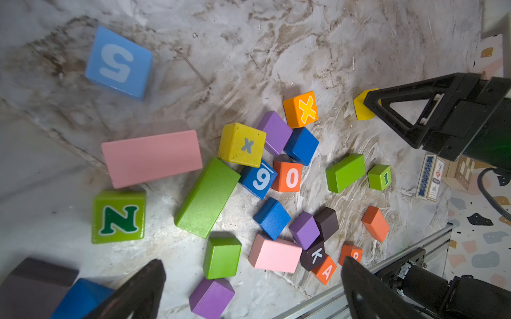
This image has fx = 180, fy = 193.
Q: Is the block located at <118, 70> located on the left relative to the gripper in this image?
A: yes
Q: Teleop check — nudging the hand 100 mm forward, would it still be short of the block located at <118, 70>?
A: no
